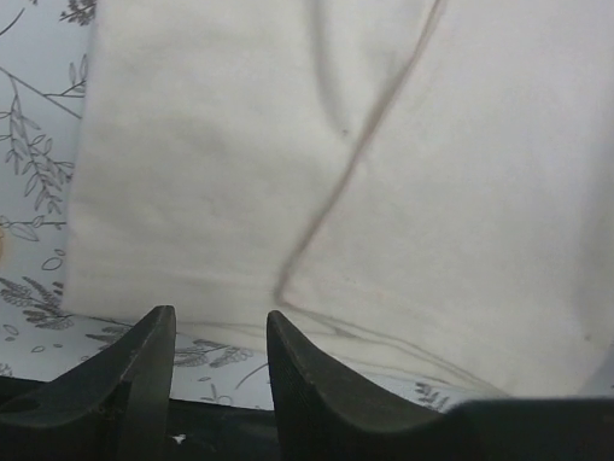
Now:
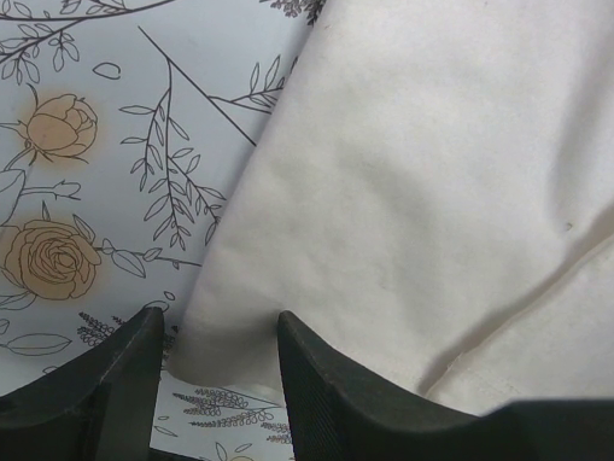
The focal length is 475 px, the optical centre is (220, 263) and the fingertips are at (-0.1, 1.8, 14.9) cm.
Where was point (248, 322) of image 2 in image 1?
[119, 260]
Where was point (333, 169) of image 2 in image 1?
[141, 128]
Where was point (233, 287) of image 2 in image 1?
[98, 234]
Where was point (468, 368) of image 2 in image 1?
[302, 268]
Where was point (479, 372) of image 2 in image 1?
[313, 269]
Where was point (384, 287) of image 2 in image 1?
[215, 215]
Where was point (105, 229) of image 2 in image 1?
out of view
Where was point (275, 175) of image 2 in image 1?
[98, 142]
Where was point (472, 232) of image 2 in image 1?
[268, 154]
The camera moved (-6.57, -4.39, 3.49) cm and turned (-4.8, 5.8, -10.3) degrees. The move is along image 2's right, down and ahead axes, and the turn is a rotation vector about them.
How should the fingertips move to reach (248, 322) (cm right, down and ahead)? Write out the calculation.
In image 1: (119, 260)
Lens distortion: small
With the camera's turn undone = (119, 260) rotated by (4.8, -5.8, 10.3) degrees = (73, 197)
Disparity in x = 73 - 248 = -175 px
Pixels from centre = 73 - 220 = -147 px
Depth = (focal length · move right - pixels from centre · move ahead) / disparity = (475 · (-6.57) - (-147) · 3.49) / (-175) = (-3120.75 - (-513.03)) / (-175) = -2607.72 / (-175) = 14.9 cm
Right of the camera = (x - centre x) · depth / focal length = (248 - 220) · 14.9 / 475 = 0.9 cm
Down from the camera = (y - centre y) · depth / focal length = (322 - 263) · 14.9 / 475 = 1.9 cm
Offset = (right, down, depth) - fingertips = (0.9, 1.9, 14.9) - (-0.1, 1.8, 14.9) = (1.0, 0.1, 0.0) cm
Between the fingers? yes
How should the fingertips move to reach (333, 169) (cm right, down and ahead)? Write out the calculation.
In image 1: (141, 128)
Lens distortion: small
With the camera's turn undone = (141, 128) rotated by (4.8, -5.8, 10.3) degrees = (118, 64)
Disparity in x = 118 - 333 = -215 px
Pixels from centre = 118 - 220 = -102 px
Depth = (focal length · move right - pixels from centre · move ahead) / disparity = (475 · (-6.57) - (-102) · 3.49) / (-215) = (-3120.75 - (-355.98)) / (-215) = -2764.77 / (-215) = 12.9 cm
Right of the camera = (x - centre x) · depth / focal length = (333 - 220) · 12.9 / 475 = 3.1 cm
Down from the camera = (y - centre y) · depth / focal length = (169 - 263) · 12.9 / 475 = -2.6 cm
Offset = (right, down, depth) - fingertips = (3.1, -2.6, 12.9) - (-0.1, 1.8, 14.9) = (3.2, -4.4, -2.0) cm
Between the fingers? no
